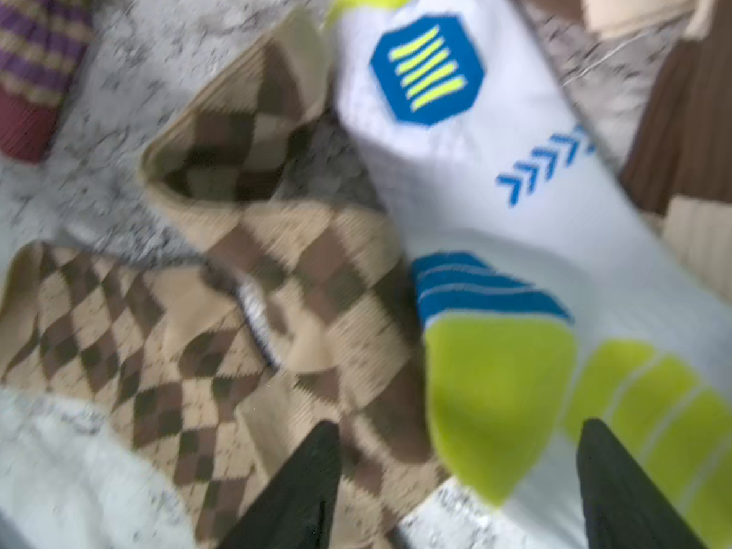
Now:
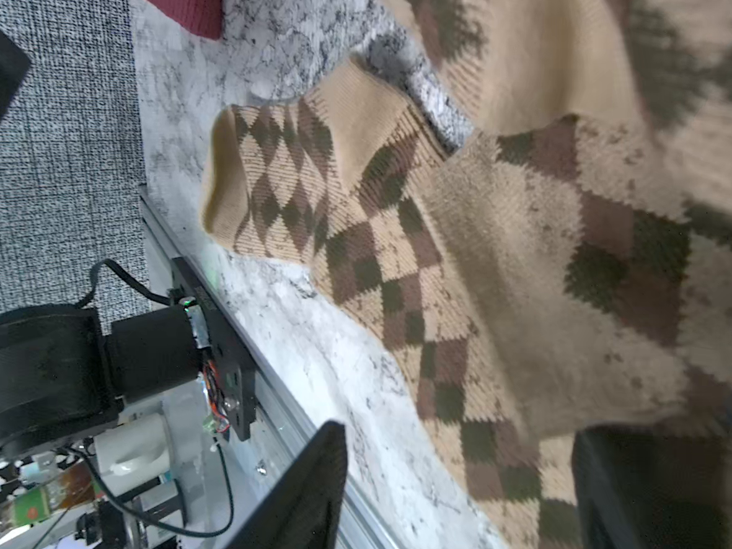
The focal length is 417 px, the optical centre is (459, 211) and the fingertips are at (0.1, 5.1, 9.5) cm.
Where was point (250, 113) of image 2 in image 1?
[65, 254]
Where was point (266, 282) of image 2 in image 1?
[23, 412]
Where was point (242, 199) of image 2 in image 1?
[25, 329]
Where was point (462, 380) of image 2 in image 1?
[236, 510]
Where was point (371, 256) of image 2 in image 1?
[176, 410]
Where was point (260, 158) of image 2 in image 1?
[65, 298]
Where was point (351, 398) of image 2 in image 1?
[116, 533]
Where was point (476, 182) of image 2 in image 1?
[280, 401]
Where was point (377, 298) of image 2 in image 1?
[174, 443]
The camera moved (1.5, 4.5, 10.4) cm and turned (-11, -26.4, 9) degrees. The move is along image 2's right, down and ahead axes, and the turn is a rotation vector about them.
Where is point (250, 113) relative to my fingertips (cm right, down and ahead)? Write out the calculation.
Match in image 1: (65, 254)
Lens distortion: small, but non-square pixels can throw off triangulation
Depth by eye: about 22.6 cm
Right of the camera: about -11.3 cm
Down from the camera: about -5.0 cm
Offset = (right, down, depth) - fingertips = (-11.3, -5.0, 22.6) - (0.1, 5.1, 9.5) = (-11.4, -10.1, 13.1) cm
Between the fingers? no
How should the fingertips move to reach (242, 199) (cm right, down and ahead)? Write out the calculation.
Match in image 1: (25, 329)
Lens distortion: small
Without the rotation = (25, 329) rotated by (11, 26.4, -9) degrees = (327, 261)
Disparity in x = 327 - 242 = 85 px
Pixels from centre = 327 - 459 = -132 px
Depth = (focal length * move right - pixels from centre * move ahead) / disparity = (417 * 1.5 - (-132) * 10.4) / 85 = (625.5 - (-1372.8)) / 85 = 1998.3 / 85 = 23.5 cm
Right of the camera = (x - centre x) * depth / focal length = (242 - 459) * 23.5 / 417 = -12.2 cm
Down from the camera = (y - centre y) * depth / focal length = (199 - 211) * 23.5 / 417 = -0.7 cm
Offset = (right, down, depth) - fingertips = (-12.2, -0.7, 23.5) - (0.1, 5.1, 9.5) = (-12.3, -5.8, 14.0) cm
Between the fingers? no
